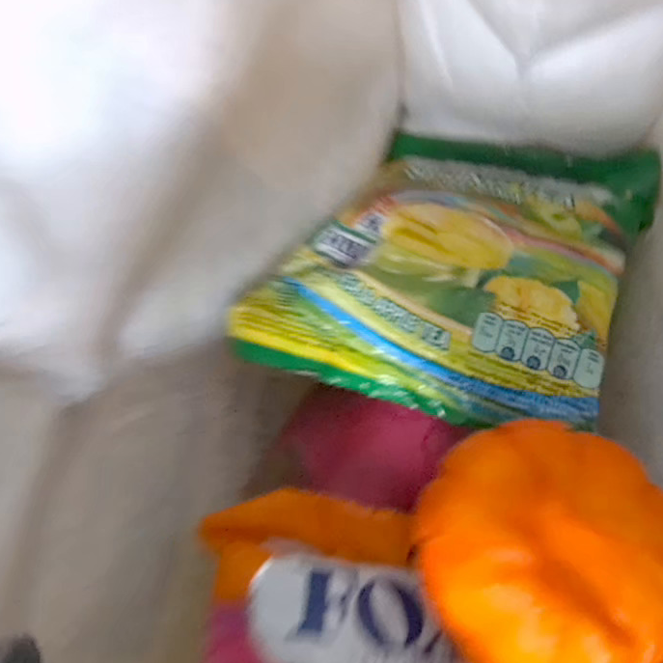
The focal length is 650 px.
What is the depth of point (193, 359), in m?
0.234
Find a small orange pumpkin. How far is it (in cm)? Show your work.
Pixel: (556, 548)
Edge pixels: (446, 629), (660, 489)
Size in pixels = sqrt((660 - 446)^2 + (629 - 489)^2) = 256 px
Actual size: about 6.6 cm
Depth = focal length * actual size / size in pixels = 650 * 6.6 / 256 = 16.8 cm
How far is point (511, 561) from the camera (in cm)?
15.7
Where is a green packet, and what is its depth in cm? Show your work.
Pixel: (440, 302)
Edge pixels: (274, 270), (617, 290)
Size in pixels = sqrt((617 - 274)^2 + (290 - 270)^2) = 344 px
Actual size: about 12.2 cm
Depth = focal length * actual size / size in pixels = 650 * 12.2 / 344 = 23.1 cm
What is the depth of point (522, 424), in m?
0.179
